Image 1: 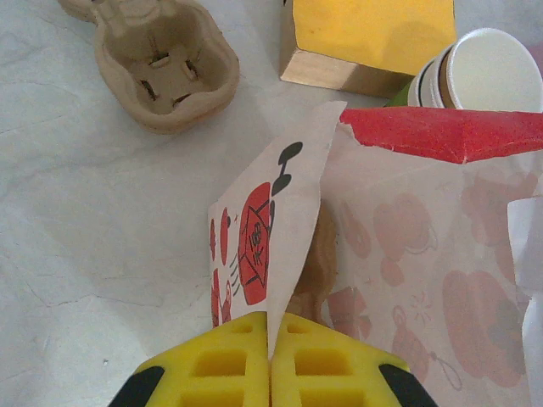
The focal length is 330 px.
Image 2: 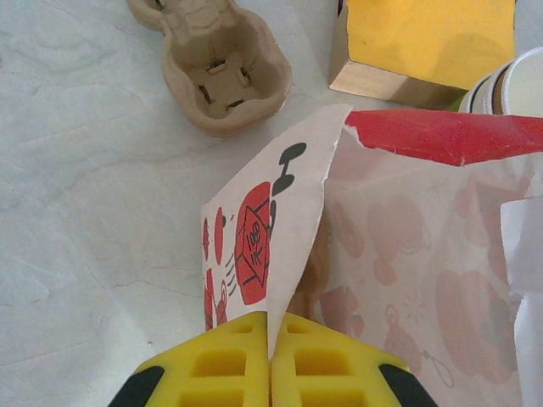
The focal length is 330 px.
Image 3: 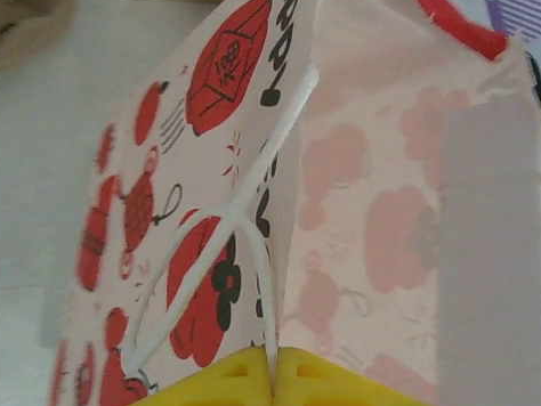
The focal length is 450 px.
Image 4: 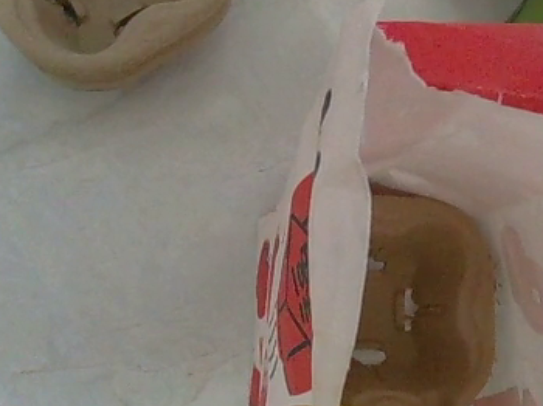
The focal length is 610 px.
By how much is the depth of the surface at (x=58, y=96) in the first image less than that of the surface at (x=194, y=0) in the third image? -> 12.4 cm.
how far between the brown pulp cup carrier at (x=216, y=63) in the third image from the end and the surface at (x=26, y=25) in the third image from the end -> 19.3 cm.
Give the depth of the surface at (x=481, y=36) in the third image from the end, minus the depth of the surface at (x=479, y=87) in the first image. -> 10.9 cm.
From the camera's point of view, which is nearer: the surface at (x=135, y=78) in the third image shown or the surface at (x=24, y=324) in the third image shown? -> The surface at (x=24, y=324) in the third image shown.
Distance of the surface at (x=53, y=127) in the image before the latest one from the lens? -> 35.9 cm.
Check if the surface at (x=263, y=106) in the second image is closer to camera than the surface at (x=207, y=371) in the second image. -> Nope.
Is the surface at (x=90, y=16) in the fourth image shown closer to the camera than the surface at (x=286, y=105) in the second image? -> Yep.
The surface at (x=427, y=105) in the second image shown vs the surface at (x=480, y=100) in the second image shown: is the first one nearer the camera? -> Nope.
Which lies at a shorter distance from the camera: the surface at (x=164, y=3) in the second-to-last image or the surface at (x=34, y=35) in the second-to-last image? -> The surface at (x=34, y=35) in the second-to-last image.
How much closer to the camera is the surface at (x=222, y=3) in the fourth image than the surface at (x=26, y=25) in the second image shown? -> 5.6 cm.
